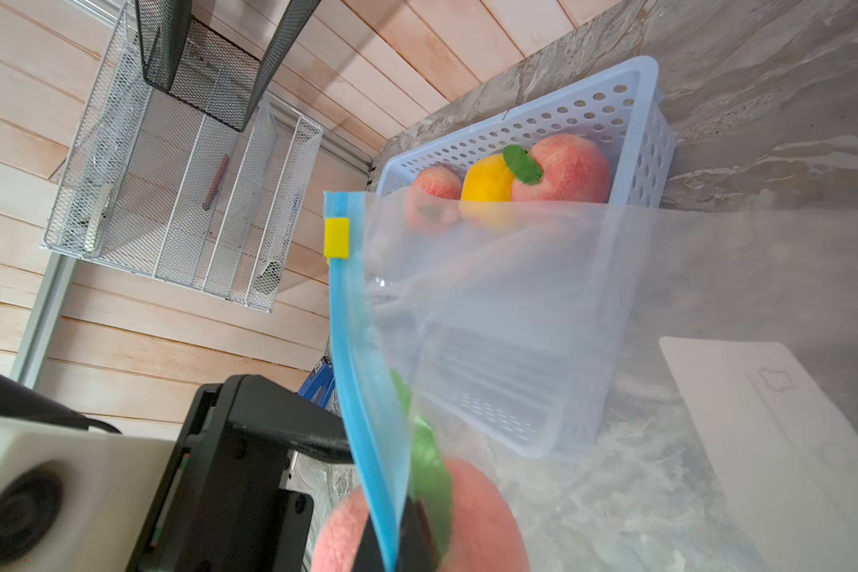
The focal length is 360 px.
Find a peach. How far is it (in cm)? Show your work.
Position in the image: (572, 160)
Endpoints: (560, 200), (561, 134)
Apparent size = √((561 - 560)² + (200 - 134)²) = 66 px
True size ≈ 5.1 cm
Depth = focal length · true size / apparent size = 360 · 5.1 / 66 = 27.8 cm
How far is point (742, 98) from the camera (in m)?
0.252
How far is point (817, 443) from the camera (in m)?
0.183
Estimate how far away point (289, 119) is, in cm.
66.1
